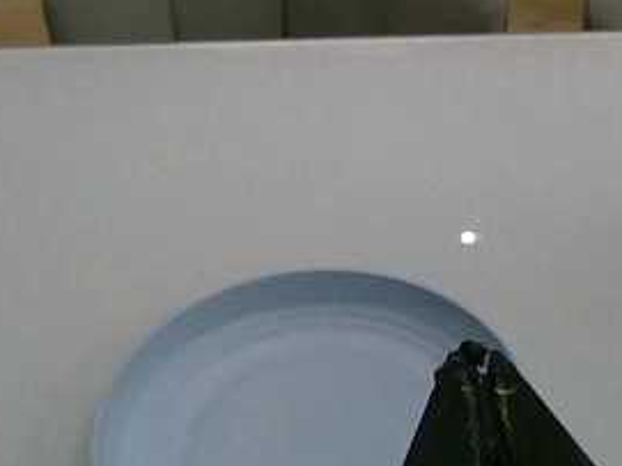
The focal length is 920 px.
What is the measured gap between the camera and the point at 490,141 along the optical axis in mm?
665

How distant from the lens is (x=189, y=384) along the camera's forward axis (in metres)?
0.466

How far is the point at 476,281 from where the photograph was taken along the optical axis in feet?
1.736

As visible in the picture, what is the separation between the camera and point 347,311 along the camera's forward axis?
49.5cm

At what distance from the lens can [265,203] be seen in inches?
24.15

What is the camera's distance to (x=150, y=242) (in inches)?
23.10

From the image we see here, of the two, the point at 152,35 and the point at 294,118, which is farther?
the point at 152,35

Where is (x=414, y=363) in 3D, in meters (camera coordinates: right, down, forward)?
(0.054, 0.066, 0.475)

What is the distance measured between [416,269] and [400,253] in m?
0.019

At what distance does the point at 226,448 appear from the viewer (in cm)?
43.5

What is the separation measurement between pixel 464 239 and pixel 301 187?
12.4cm

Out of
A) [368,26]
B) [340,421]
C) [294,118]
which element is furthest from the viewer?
[368,26]

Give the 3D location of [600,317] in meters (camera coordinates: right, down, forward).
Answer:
(0.158, 0.046, 0.497)

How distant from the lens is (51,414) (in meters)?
0.468

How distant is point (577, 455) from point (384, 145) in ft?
1.945

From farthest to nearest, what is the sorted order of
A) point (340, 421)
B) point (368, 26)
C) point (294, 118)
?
1. point (368, 26)
2. point (294, 118)
3. point (340, 421)

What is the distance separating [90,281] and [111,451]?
0.501 feet

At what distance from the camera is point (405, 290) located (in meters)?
0.486

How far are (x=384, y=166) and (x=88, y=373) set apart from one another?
0.256m

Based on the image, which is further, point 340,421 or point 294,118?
point 294,118

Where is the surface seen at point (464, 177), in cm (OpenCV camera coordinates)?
(10.6, -3.8, 62.5)

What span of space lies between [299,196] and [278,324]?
0.476 ft

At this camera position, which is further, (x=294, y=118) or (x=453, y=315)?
(x=294, y=118)
